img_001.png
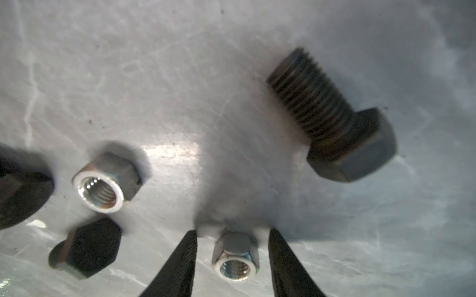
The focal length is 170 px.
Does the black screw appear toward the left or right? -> Right
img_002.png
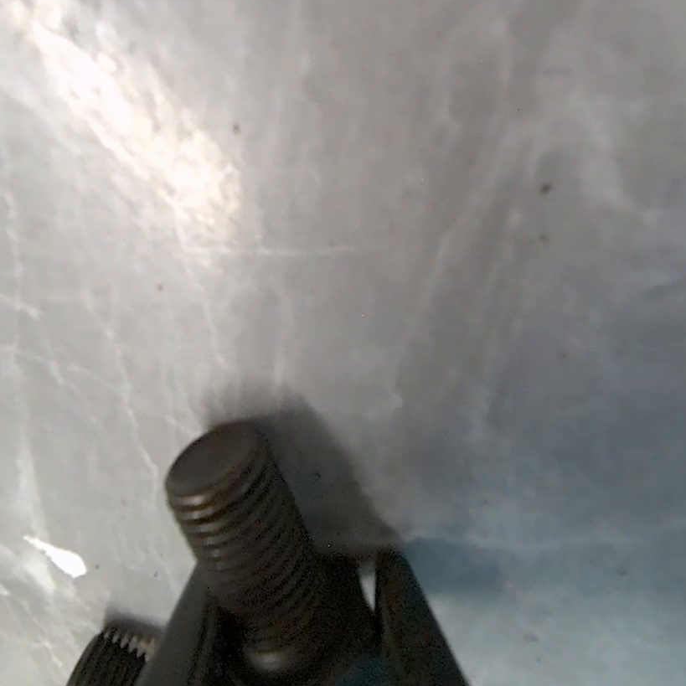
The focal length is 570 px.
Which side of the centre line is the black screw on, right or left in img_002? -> Left
